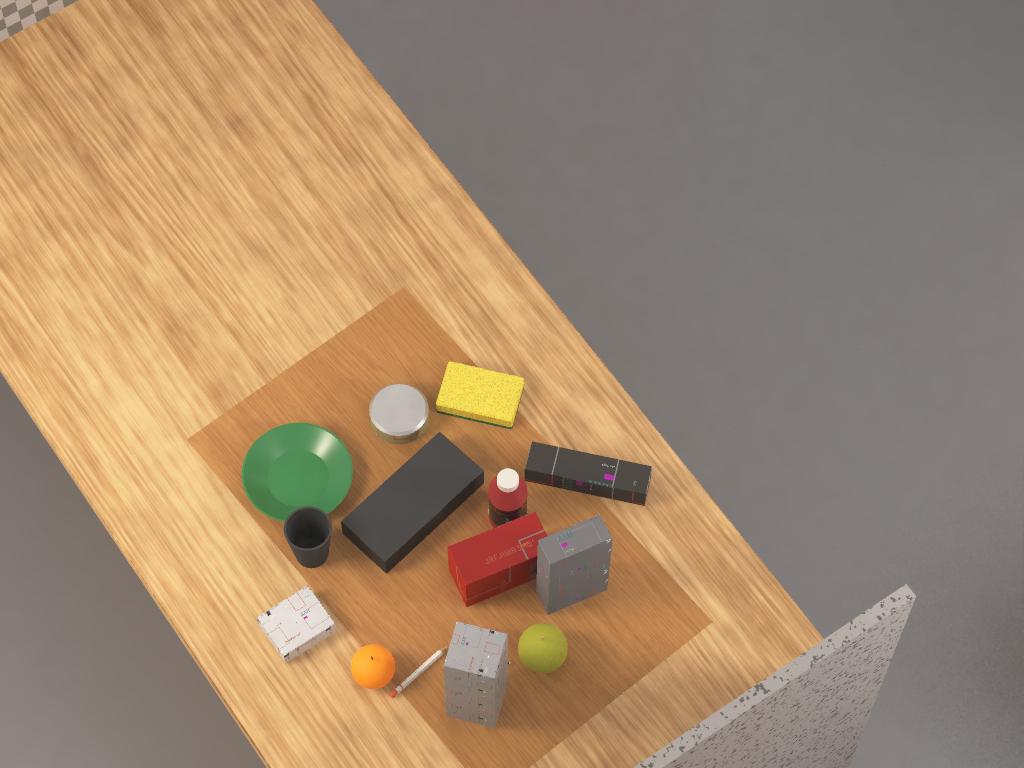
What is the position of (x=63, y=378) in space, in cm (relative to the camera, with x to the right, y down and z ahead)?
(-65.2, -0.8, 357.0)

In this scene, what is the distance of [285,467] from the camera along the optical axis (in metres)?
3.500

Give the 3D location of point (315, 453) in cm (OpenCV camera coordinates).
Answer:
(-28.1, 9.9, 351.0)

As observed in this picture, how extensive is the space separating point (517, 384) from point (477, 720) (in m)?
0.507

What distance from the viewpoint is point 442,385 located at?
11.597ft

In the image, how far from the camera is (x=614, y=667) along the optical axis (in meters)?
3.368

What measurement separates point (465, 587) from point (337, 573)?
19.9cm

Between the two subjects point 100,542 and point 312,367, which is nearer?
point 312,367

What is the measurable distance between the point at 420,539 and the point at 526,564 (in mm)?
169

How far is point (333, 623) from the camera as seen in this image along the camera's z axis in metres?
3.364

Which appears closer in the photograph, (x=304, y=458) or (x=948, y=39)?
(x=304, y=458)

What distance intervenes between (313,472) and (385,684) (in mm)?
346

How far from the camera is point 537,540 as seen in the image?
3369mm

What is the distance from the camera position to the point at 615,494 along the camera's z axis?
3467mm

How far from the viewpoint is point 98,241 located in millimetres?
3676

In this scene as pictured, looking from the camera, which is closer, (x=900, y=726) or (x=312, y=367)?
(x=312, y=367)

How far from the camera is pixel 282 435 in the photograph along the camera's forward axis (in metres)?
3.510

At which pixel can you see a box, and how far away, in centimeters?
(296, 624), 336.3 centimeters
